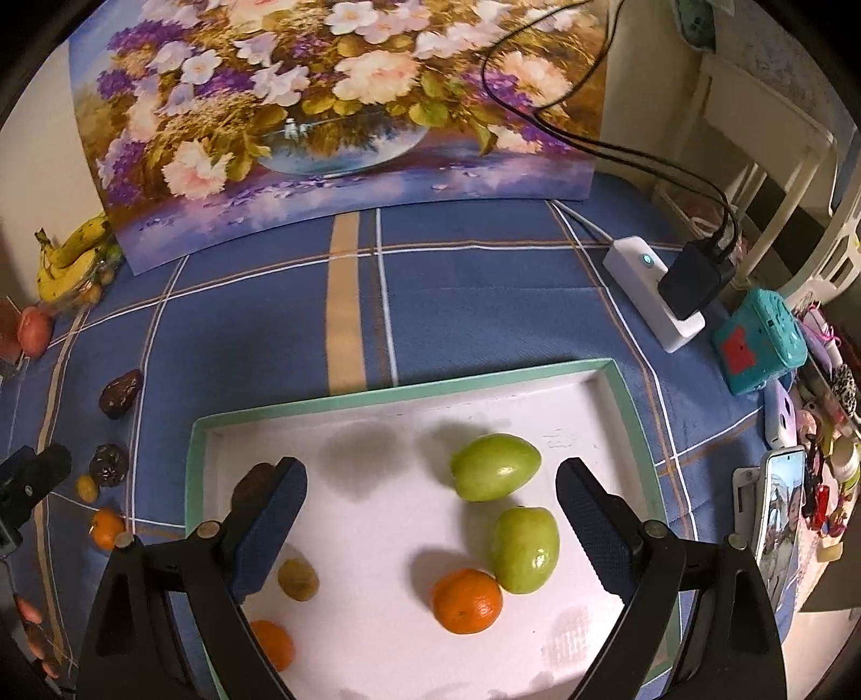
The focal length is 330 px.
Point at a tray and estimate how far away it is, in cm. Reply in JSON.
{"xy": [383, 526], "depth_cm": 18.3}
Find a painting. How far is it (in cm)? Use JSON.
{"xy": [225, 120], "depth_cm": 20.3}
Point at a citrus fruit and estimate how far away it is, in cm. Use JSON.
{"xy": [467, 596], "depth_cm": 13.7}
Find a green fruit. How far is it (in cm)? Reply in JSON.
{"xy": [491, 467], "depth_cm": 16.7}
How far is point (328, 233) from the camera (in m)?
0.300
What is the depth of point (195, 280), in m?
0.278
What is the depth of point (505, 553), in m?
0.147
